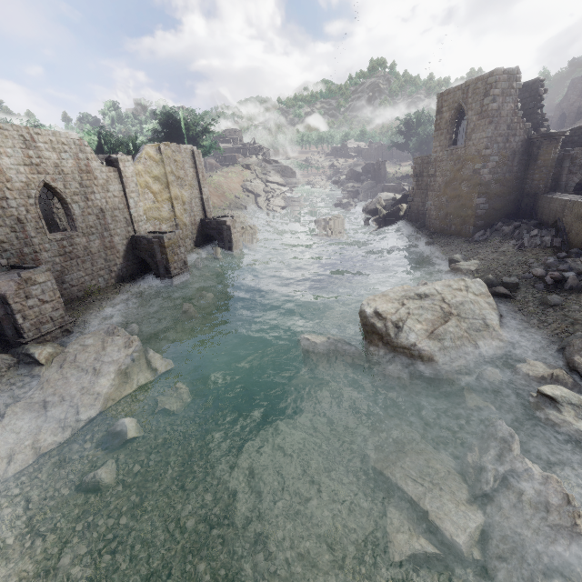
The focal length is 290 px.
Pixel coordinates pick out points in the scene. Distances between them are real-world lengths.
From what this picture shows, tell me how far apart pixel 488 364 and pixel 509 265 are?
28.2ft

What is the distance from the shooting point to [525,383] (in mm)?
10523

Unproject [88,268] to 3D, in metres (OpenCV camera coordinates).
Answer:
(-13.43, -1.48, 19.31)

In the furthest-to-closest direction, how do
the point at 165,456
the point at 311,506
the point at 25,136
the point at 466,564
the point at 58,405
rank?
the point at 25,136 → the point at 58,405 → the point at 165,456 → the point at 311,506 → the point at 466,564

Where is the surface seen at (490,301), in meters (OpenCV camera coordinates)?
(9.43, 0.49, 13.75)

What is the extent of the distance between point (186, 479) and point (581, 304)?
1766 centimetres

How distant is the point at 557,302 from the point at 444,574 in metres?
12.6

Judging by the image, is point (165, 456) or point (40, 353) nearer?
point (165, 456)

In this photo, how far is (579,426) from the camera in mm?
8391

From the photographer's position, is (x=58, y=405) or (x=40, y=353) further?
(x=40, y=353)

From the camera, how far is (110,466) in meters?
9.47

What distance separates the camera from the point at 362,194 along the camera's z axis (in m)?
57.2

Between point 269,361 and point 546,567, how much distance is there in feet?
36.1

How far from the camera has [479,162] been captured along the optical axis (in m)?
21.5

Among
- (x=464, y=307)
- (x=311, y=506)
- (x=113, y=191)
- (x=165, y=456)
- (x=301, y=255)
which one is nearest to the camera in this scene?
(x=311, y=506)

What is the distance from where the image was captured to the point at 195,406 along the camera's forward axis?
12.1 metres

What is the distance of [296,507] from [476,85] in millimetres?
27840

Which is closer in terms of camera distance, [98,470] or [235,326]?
[98,470]

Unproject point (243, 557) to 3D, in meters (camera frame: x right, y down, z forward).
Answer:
(-1.23, 6.86, 7.48)

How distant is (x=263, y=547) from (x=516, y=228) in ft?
79.0

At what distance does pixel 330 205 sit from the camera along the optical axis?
195 feet

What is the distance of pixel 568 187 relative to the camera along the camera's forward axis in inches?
846

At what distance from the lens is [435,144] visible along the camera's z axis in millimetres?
25812
